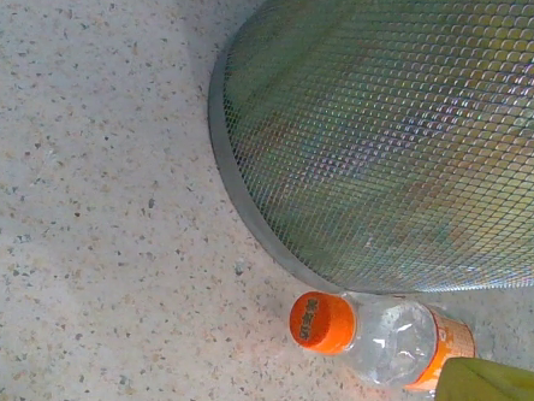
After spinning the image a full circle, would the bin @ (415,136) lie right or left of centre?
right
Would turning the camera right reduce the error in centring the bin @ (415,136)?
yes
